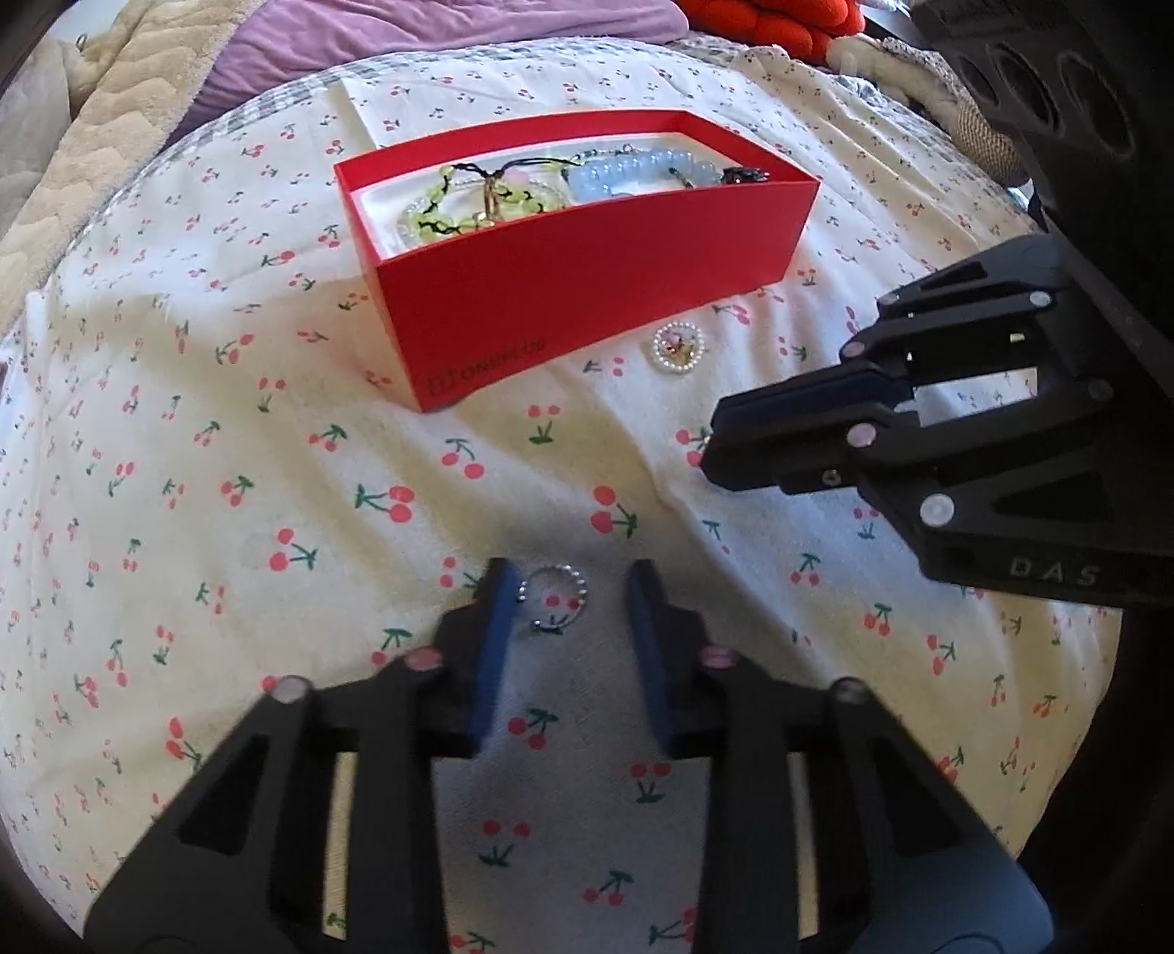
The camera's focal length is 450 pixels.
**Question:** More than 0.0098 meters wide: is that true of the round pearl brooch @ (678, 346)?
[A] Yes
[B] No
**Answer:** A

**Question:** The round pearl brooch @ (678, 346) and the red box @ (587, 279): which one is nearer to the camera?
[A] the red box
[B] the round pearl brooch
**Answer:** A

